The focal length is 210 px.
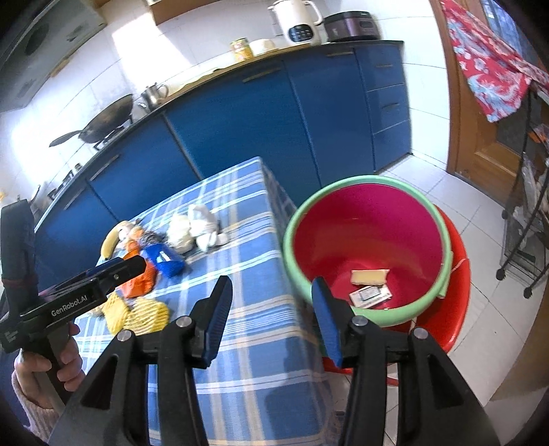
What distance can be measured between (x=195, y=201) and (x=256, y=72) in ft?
1.702

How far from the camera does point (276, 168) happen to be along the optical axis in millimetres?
849

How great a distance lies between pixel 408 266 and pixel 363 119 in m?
0.815

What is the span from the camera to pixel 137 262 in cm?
16.9

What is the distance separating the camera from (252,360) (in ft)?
0.585

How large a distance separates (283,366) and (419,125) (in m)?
1.412

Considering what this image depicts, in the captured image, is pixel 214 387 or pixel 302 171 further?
pixel 302 171

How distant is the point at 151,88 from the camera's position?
29.54 inches

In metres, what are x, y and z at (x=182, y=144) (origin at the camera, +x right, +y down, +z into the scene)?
(-0.315, -0.288, 0.646)

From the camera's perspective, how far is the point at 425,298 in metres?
0.180

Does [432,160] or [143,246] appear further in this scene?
[432,160]

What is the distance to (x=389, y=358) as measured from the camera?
0.057 m

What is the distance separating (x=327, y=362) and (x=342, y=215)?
318mm

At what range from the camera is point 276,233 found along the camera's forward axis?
0.302 m

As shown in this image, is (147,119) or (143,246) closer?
(143,246)

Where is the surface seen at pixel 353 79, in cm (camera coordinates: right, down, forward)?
(36.5, -67.0, 73.3)

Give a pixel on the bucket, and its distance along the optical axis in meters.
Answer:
[363, 219], 0.384 meters

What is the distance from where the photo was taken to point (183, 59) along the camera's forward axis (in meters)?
0.800
